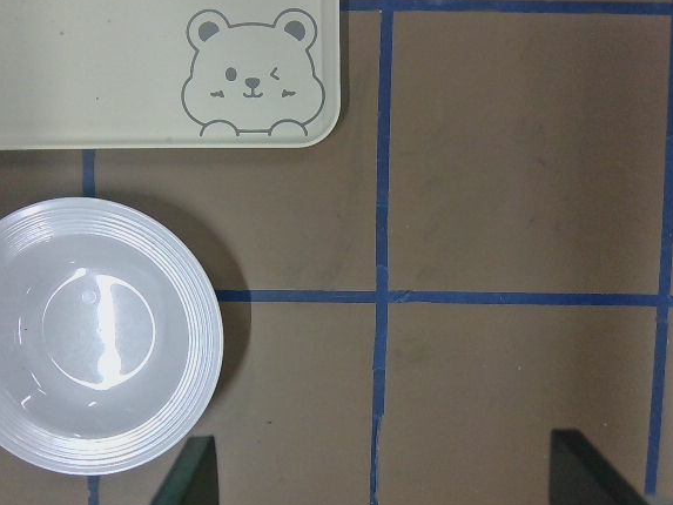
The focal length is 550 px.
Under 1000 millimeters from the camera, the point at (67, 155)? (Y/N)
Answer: Y.
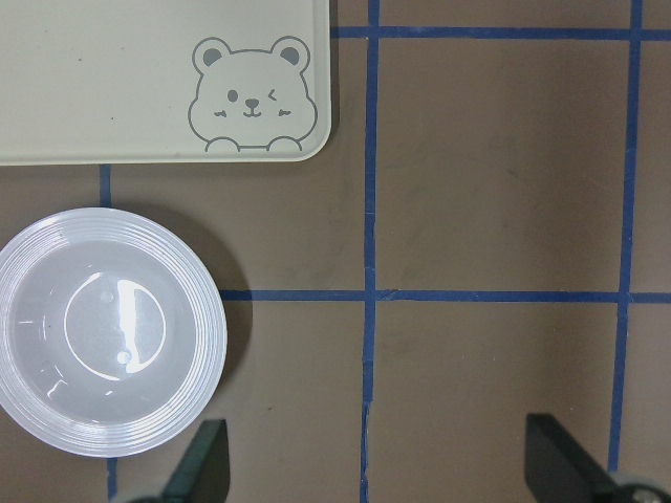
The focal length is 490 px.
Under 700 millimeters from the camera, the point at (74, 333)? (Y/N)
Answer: Y.
